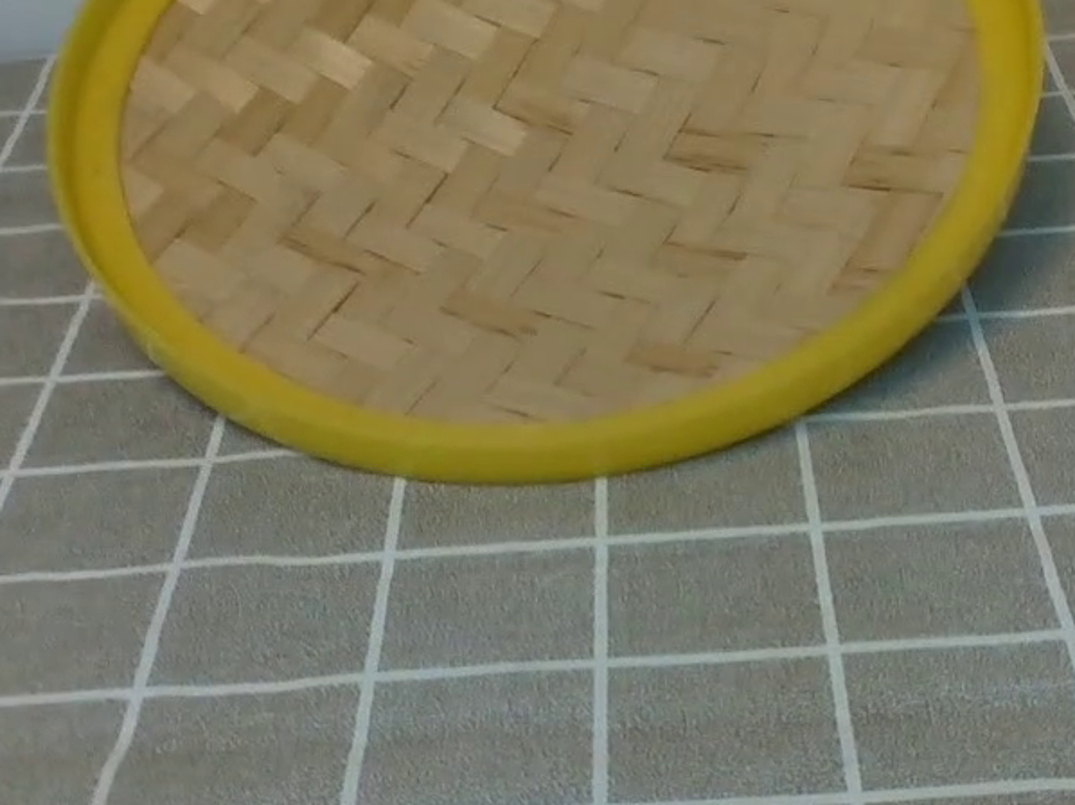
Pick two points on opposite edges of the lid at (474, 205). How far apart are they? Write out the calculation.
Physical size ≈ 24.0 cm
Opposite edges: (60, 205), (1009, 205)
Size in the image = 1009 − 60 = 949 px
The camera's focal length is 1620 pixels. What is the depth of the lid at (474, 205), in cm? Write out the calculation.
Depth = focal length × physical size ÷ size in the image = 1620 × 24.0 ÷ 949 = 41.0 cm
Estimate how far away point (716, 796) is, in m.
0.301
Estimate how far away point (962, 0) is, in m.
0.441
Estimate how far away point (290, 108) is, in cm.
45.2
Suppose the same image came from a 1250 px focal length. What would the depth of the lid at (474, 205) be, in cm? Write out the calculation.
Depth = focal length × physical size ÷ size in the image = 1250 × 24.0 ÷ 949 = 31.6 cm
